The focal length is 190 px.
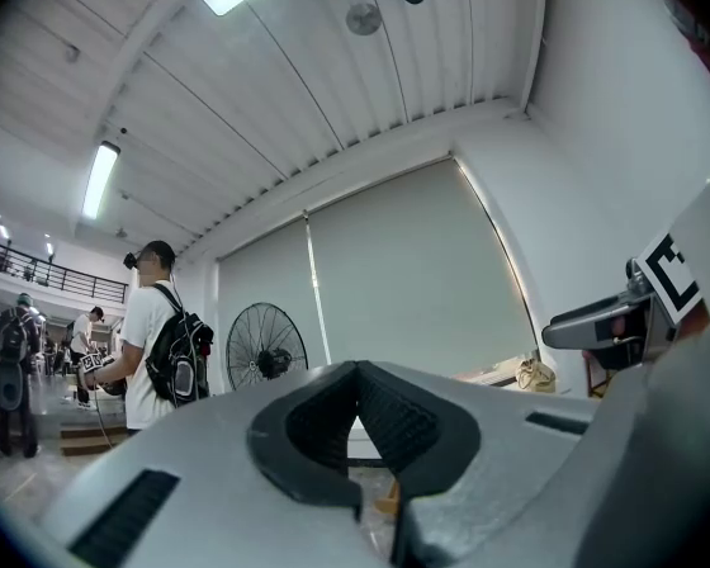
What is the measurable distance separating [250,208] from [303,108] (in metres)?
1.398

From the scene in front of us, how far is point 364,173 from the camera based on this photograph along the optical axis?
179.5 cm

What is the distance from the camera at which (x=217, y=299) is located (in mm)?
2497

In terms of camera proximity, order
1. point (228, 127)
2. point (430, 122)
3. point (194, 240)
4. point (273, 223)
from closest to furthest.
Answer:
point (228, 127) → point (430, 122) → point (273, 223) → point (194, 240)

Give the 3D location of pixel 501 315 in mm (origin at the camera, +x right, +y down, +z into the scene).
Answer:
(1163, 268, 1316)

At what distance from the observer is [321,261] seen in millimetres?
1943

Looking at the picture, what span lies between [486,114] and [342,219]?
1.896m

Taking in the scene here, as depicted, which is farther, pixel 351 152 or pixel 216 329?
pixel 216 329

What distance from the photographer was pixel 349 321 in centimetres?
173.6

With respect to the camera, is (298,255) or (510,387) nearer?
(510,387)

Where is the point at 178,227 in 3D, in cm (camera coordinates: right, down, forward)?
(-258.6, -77.0, 210.4)

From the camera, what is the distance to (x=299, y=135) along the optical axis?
1462 mm

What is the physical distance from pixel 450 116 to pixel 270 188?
2.172 meters

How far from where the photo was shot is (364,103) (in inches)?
50.10

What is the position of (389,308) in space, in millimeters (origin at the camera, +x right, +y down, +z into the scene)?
(300, 215, 1634)

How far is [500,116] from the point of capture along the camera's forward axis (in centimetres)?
126.1

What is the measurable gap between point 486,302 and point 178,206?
11.419ft

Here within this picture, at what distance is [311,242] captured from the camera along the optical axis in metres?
2.032

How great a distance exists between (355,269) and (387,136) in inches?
55.21

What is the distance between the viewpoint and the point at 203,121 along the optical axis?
3.274ft

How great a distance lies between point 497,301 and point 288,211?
7.587 feet

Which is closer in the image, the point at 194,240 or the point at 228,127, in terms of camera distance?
the point at 228,127

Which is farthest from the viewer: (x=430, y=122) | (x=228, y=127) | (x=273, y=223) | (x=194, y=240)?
(x=194, y=240)
